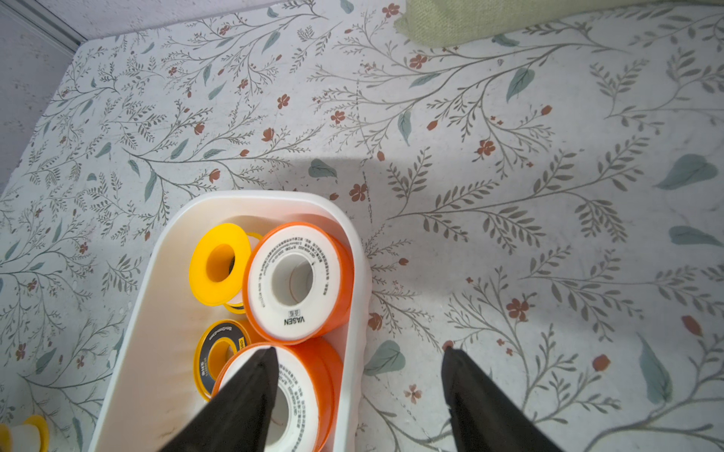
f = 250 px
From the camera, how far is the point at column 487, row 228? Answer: about 18.7cm
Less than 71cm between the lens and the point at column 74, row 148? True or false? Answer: true
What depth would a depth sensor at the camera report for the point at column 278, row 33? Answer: about 31.9cm
